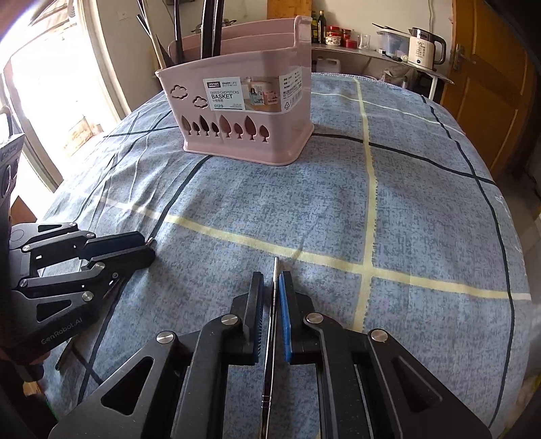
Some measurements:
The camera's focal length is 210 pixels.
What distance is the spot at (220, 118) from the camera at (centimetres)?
17.6 cm
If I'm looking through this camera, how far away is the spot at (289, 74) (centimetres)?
12.9 cm
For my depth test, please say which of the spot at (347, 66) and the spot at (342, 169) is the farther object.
The spot at (347, 66)
